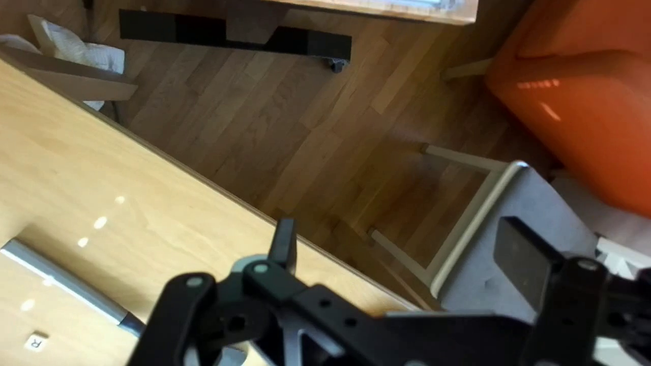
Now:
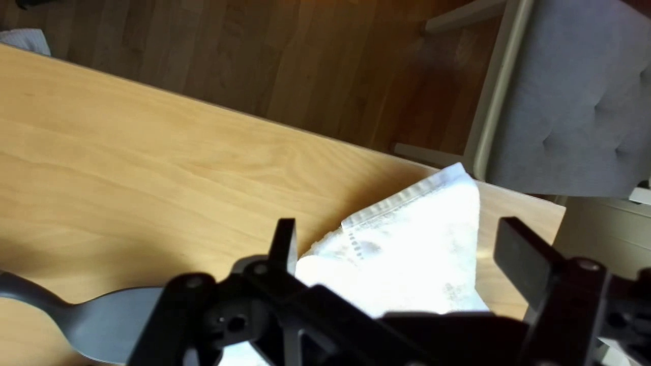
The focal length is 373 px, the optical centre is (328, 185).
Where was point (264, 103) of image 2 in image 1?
[282, 165]
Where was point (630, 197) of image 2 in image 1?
hidden
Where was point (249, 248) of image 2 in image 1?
hidden
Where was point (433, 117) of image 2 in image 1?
[409, 217]
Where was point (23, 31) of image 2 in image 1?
[109, 48]
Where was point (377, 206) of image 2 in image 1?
hidden
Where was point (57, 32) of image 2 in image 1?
[135, 57]
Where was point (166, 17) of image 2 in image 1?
[229, 74]
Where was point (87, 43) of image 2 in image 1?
[156, 73]
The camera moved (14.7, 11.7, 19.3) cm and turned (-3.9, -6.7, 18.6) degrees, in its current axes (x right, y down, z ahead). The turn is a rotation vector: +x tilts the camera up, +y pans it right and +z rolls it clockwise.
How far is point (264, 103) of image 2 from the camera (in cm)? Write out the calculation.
Same point in image 1: (282, 165)
Lens distortion: small
Corrected for the turn = (282, 165) rotated by (3.9, 6.7, -18.6) degrees = (317, 149)
Disparity in x = 317 - 264 = 53 px
Pixels from centre = 317 - 328 = -11 px
Depth = (focal length · move right - pixels from centre · move ahead) / disparity = (373 · 14.7 - (-11) · 19.3) / 53 = (5483.1 - (-212.3)) / 53 = 5695.4 / 53 = 107.5 cm
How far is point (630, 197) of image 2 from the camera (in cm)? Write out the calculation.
Same point in image 1: hidden, so can't triangulate
Estimated depth ≈ 82.0 cm
